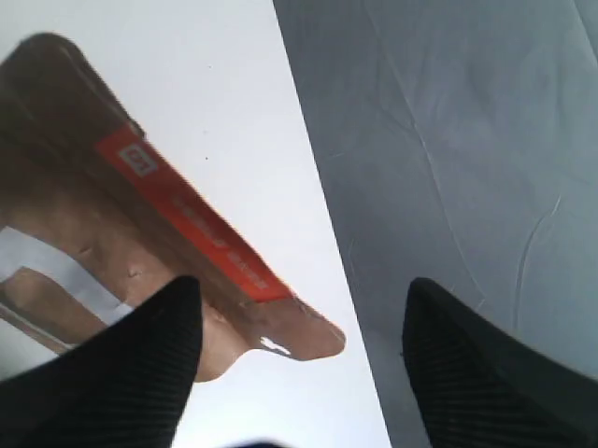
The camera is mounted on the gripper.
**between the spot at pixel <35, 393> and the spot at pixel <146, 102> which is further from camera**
the spot at pixel <146, 102>

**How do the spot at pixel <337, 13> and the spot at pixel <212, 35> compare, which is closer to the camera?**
the spot at pixel <212, 35>

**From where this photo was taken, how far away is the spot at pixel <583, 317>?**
612 millimetres

